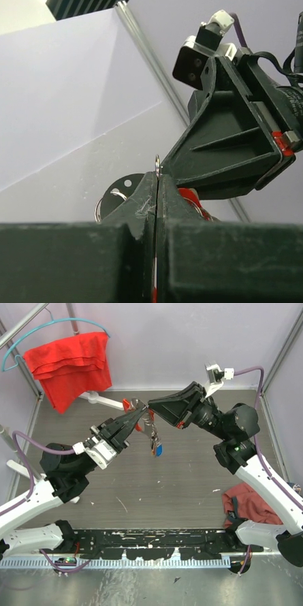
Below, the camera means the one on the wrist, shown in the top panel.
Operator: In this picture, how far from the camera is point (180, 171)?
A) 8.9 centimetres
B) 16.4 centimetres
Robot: B
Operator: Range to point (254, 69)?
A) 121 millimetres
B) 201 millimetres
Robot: B
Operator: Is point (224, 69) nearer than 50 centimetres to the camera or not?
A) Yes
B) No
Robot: A
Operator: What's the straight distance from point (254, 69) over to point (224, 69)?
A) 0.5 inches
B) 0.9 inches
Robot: B
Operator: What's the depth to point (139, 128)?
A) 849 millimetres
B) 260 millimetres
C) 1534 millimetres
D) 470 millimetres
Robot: A
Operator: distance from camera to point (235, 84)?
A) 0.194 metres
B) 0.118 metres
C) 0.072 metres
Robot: A
